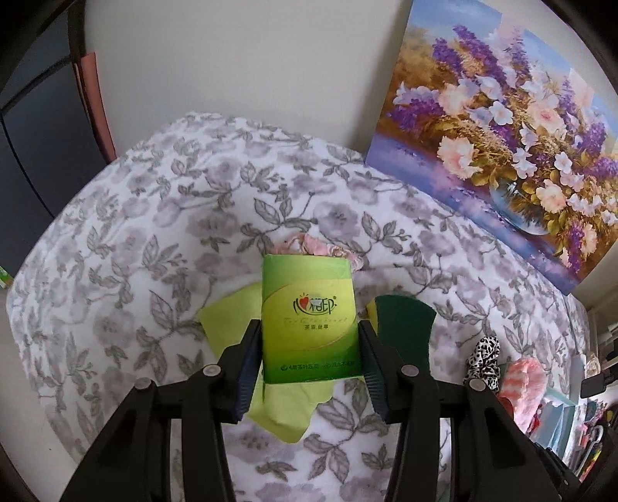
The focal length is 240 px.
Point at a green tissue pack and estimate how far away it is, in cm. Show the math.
Location: (309, 331)
Edges: (261, 319), (355, 314)
Size in pixels = sqrt((355 - 261)^2 + (319 - 314)^2) = 94 px
Physical size ≈ 4.5 cm
Depth = focal length * physical size / size in pixels = 240 * 4.5 / 94 = 11.5 cm
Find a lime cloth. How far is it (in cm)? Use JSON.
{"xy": [284, 408], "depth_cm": 18.9}
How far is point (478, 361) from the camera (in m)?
0.21
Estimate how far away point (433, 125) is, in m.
0.30
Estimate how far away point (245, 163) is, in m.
0.37
